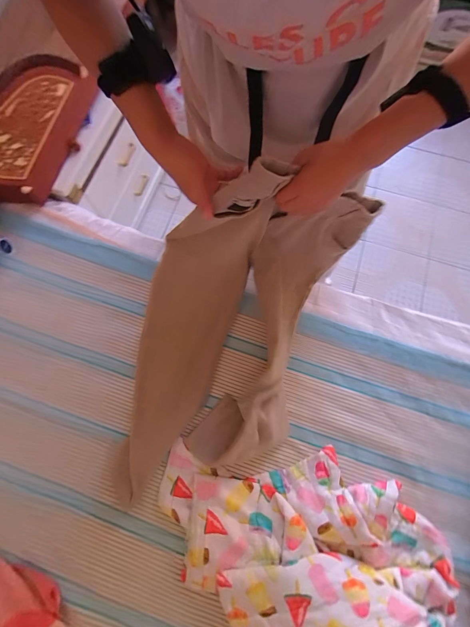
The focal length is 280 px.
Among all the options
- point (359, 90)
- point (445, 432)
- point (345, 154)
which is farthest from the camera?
point (445, 432)

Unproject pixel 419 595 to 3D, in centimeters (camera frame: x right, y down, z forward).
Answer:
(36.2, 55.4, 55.7)

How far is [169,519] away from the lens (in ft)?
2.084

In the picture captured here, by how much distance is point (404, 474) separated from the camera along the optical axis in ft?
2.154

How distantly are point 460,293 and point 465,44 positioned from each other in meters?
1.237

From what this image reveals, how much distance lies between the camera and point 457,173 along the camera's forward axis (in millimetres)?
1387

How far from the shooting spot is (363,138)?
37.2 cm

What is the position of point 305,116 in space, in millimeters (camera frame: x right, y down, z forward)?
(114, -319, 459)

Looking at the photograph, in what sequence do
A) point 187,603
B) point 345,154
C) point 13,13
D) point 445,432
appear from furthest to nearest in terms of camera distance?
point 13,13
point 445,432
point 187,603
point 345,154

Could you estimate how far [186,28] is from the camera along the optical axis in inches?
17.38

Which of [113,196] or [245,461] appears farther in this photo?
[113,196]

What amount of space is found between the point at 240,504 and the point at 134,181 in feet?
3.845

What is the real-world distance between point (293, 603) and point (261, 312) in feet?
1.876

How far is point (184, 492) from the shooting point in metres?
0.641

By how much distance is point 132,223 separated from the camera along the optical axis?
1.214m

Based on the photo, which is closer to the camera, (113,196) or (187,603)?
(187,603)

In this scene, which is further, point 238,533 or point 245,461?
point 245,461

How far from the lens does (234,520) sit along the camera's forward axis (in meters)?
0.601

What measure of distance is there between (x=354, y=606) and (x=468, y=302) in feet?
4.076

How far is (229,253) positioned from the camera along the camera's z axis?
60.1 cm

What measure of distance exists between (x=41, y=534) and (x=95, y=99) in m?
1.132

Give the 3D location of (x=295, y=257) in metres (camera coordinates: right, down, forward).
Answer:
(0.139, -0.127, 0.645)

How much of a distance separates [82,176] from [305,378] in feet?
2.890
